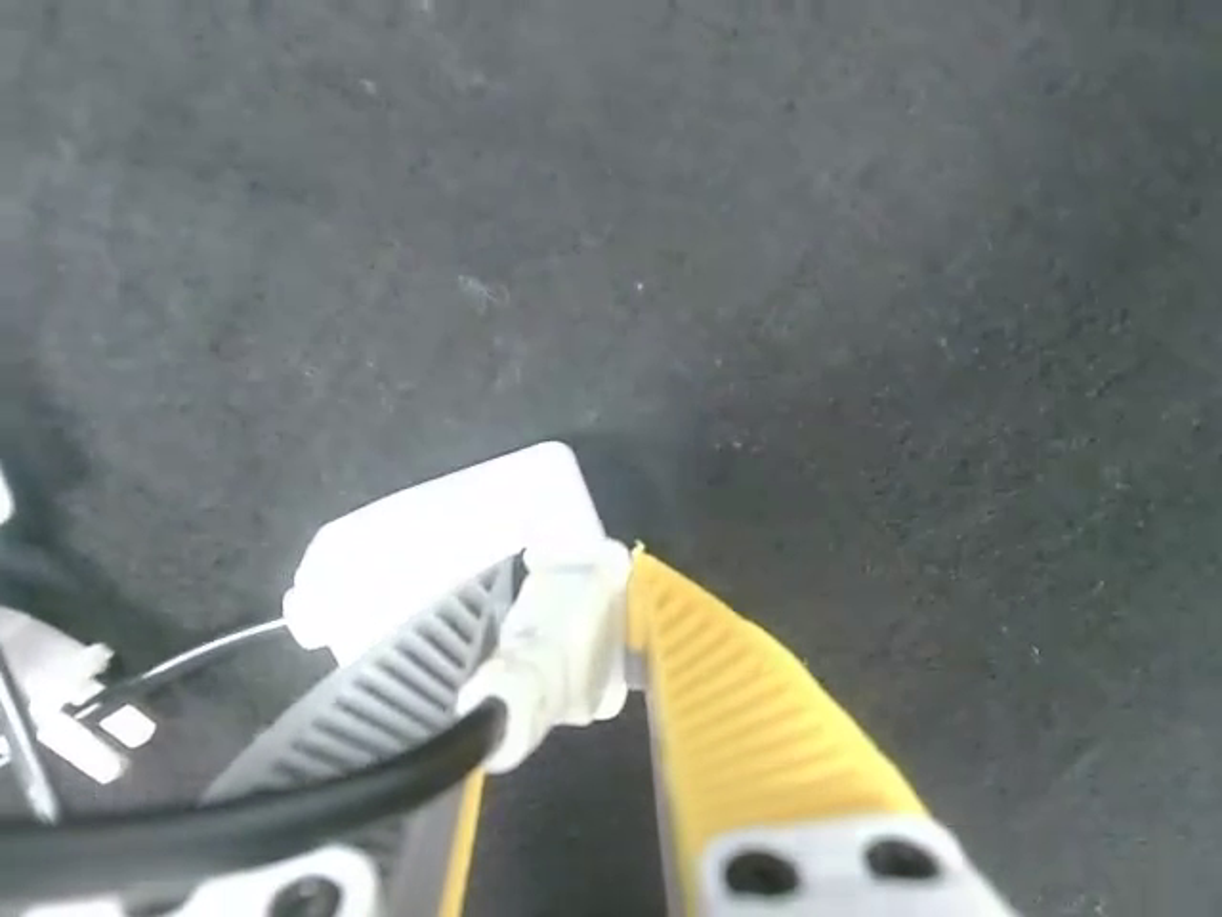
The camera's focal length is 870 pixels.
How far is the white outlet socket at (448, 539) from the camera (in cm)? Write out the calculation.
Real span ≈ 5.5 cm
Edge pixels: (285, 617), (580, 478)
Span in pixels = √((580 − 285)² + (617 − 478)²) = 326 px
Distance = focal length × real span / span in pixels = 870 × 5.5 / 326 = 14.7 cm
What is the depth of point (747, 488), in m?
0.149
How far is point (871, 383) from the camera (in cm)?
14.2
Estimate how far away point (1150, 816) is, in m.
0.184
